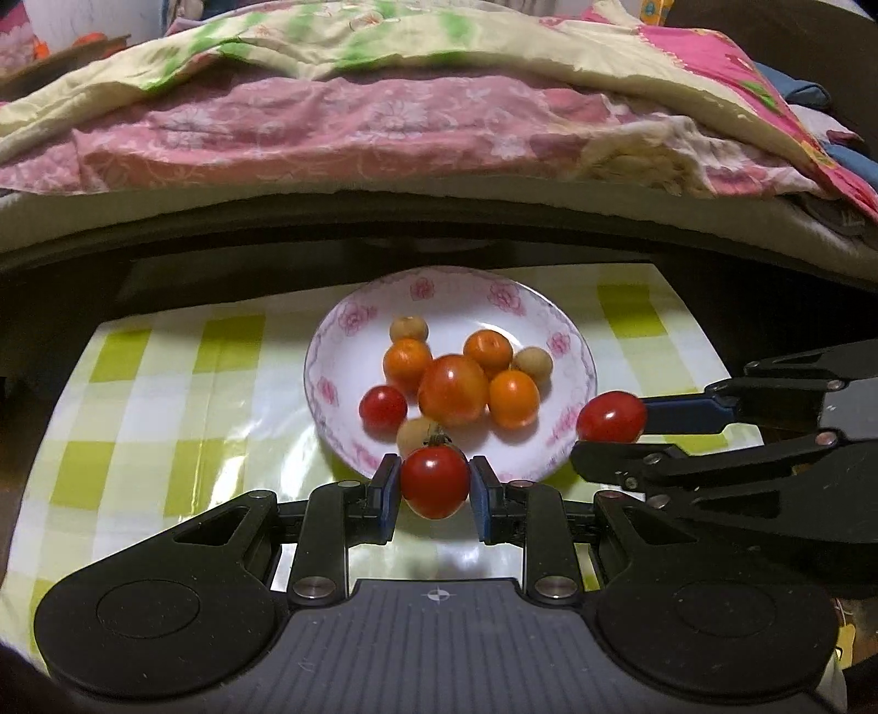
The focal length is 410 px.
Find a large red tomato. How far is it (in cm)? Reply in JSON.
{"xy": [434, 477], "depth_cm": 13.9}
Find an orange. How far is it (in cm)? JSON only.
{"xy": [513, 395], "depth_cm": 23.6}
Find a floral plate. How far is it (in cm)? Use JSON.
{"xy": [459, 301], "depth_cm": 30.7}
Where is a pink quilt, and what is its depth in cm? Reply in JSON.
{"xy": [236, 124], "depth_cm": 22.4}
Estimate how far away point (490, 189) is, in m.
0.284
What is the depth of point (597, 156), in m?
0.249
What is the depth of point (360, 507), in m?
0.107
